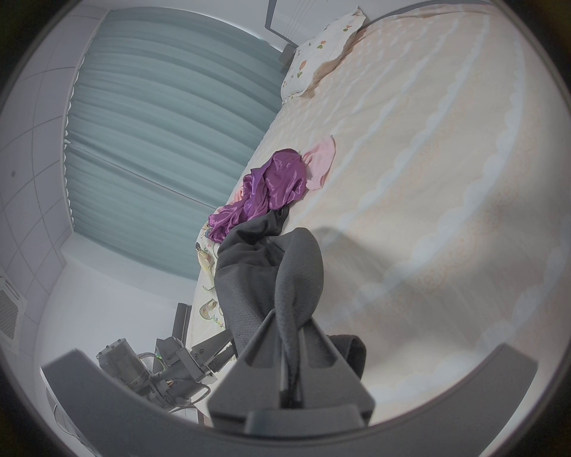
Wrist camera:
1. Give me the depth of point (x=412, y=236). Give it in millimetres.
97
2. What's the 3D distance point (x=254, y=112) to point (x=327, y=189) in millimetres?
1451
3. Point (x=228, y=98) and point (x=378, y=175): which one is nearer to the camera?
point (x=378, y=175)
